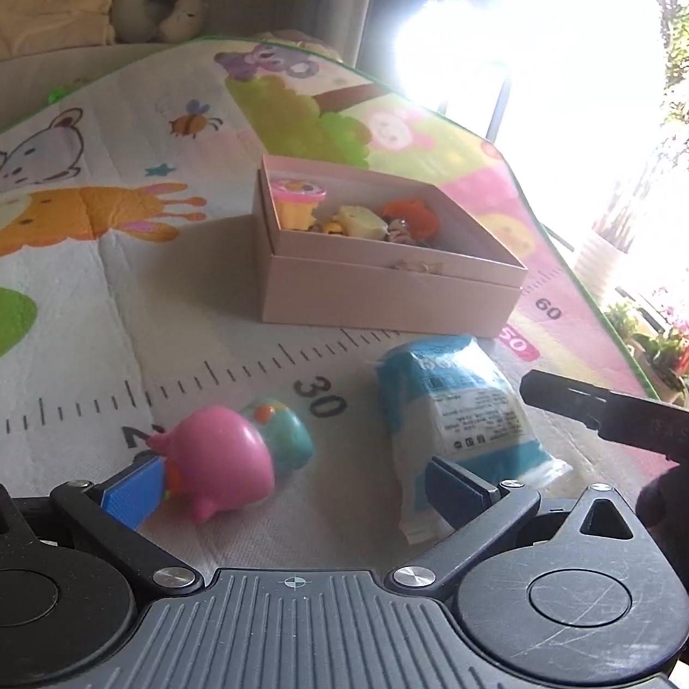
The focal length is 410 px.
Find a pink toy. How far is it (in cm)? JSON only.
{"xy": [217, 463], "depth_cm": 15.2}
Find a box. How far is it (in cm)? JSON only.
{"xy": [314, 279], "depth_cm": 25.7}
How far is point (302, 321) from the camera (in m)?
0.28
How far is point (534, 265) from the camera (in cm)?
42.0
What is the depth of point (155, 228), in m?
0.35
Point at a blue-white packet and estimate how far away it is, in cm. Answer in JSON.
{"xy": [448, 402], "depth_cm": 18.4}
